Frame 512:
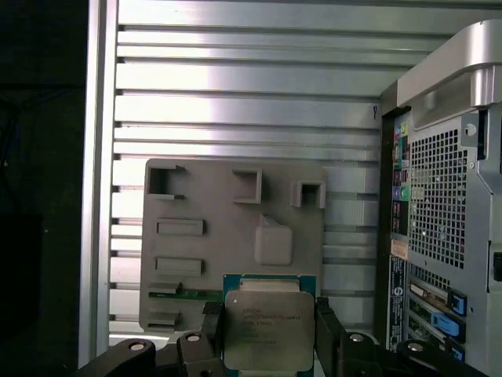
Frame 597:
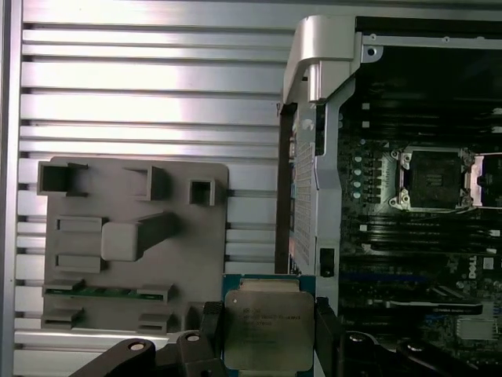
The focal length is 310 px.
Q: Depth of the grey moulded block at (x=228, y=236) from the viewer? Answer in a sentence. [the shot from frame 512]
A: It's roughly 14.7 inches from the lens.
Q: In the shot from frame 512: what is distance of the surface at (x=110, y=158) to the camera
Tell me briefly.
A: About 15.1 inches from the camera.
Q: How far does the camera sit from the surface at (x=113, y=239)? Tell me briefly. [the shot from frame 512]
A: 15.1 inches.
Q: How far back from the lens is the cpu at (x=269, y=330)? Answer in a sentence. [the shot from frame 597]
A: Its depth is about 5.8 inches.
